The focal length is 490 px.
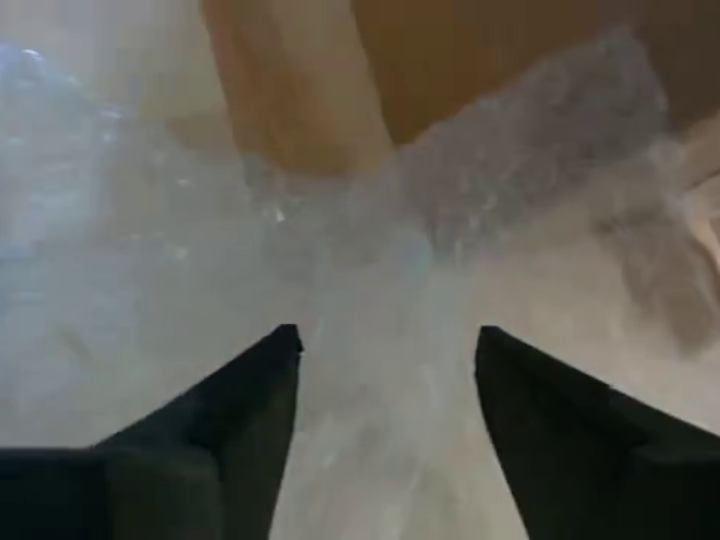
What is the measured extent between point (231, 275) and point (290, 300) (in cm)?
2.0

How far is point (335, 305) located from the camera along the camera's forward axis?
153 mm

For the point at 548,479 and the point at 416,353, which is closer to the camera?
the point at 548,479

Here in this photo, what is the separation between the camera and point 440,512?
151mm

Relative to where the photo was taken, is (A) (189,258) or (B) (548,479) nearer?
(B) (548,479)

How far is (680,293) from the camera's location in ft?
0.558

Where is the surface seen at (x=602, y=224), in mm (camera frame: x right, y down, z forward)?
(85, -16, 171)

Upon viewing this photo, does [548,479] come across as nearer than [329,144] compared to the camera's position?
Yes

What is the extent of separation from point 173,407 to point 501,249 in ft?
0.411

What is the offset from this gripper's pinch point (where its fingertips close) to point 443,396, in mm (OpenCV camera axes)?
(16, 21, 43)

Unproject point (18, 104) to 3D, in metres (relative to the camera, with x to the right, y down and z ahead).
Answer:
(-0.109, -0.053, 0.154)

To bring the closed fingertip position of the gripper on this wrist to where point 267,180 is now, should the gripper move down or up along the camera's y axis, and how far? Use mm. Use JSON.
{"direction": "up", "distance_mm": 49}

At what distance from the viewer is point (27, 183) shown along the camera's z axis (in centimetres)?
14.9

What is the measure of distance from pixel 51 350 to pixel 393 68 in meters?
0.145

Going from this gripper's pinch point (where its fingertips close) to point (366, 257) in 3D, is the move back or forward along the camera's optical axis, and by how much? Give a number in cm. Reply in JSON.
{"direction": "forward", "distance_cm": 4.7}

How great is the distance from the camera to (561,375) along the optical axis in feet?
0.261

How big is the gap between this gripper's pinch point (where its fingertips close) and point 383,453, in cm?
5.4

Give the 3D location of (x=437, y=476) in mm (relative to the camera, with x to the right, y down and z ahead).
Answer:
(24, 65, 152)

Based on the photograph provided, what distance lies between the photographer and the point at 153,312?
148 millimetres

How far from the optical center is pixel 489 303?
0.162 metres

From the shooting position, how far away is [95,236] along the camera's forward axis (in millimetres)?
149

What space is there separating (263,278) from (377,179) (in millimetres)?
50

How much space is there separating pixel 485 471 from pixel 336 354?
6.1 cm

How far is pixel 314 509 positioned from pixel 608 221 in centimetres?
13.7

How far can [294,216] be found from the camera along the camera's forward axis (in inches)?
6.41
